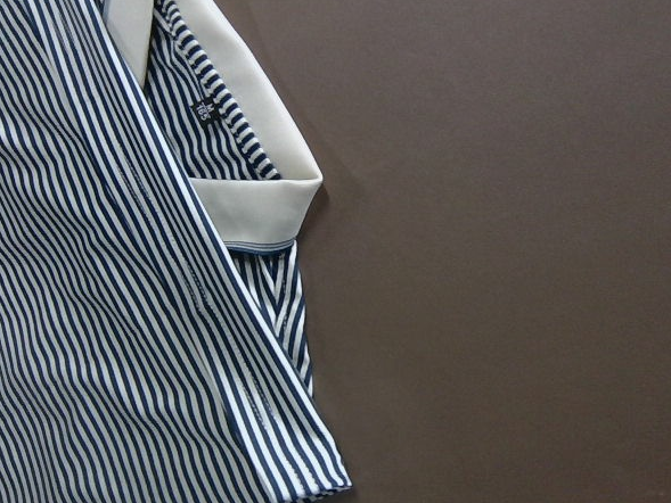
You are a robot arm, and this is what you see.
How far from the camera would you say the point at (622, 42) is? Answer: 0.24 m.
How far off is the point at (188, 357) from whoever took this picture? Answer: 0.29 m.
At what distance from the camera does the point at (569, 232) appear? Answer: 0.25 m.
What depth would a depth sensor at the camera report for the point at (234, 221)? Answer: 0.28 m.
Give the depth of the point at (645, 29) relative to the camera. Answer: 0.24 m.
